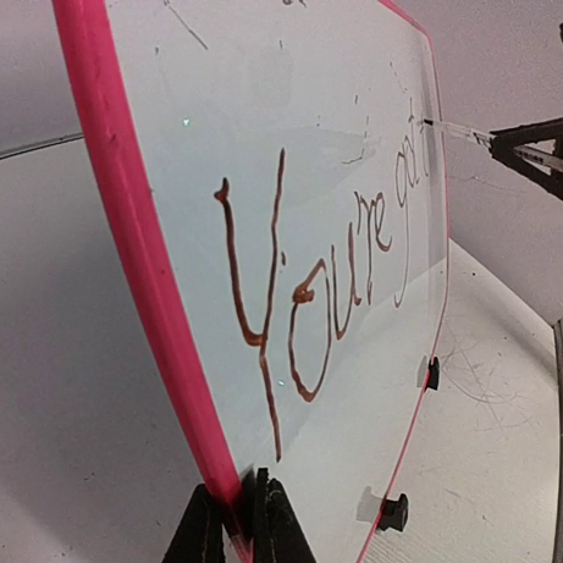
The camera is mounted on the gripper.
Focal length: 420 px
Operator: What is the board seen at (x=268, y=158)'s position relative to the fingertips, in the tool frame in centimeters? Roughly is fine.
Robot: 1 centimeter right; 7 centimeters up; 3 centimeters forward
